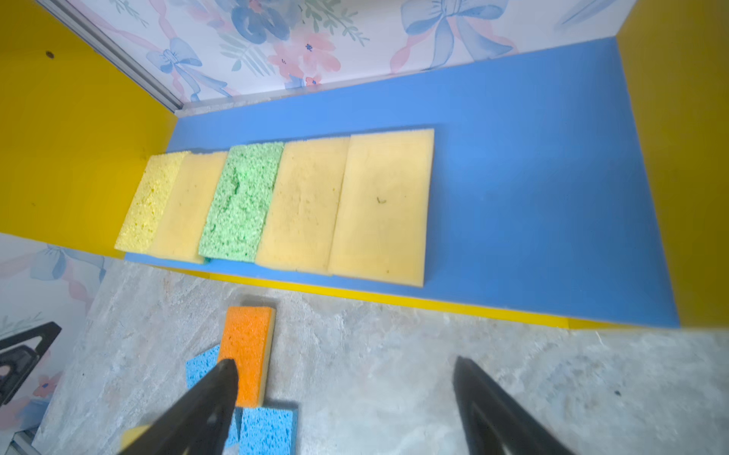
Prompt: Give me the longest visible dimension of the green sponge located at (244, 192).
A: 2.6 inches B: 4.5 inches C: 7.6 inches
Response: B: 4.5 inches

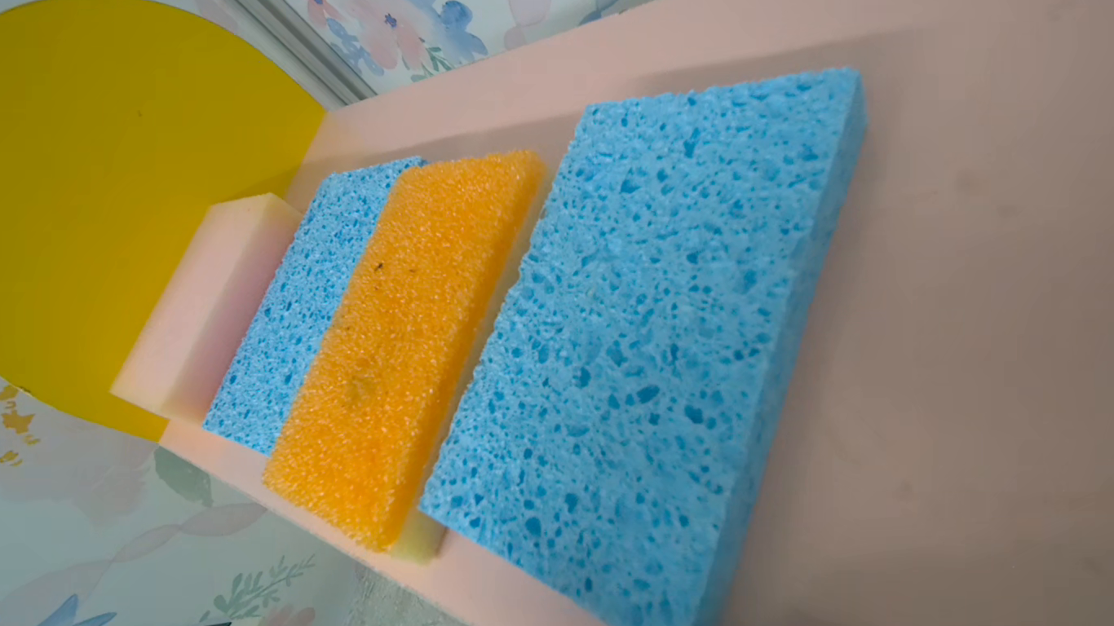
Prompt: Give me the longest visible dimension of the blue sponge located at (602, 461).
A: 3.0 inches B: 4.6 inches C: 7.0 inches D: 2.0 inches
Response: B: 4.6 inches

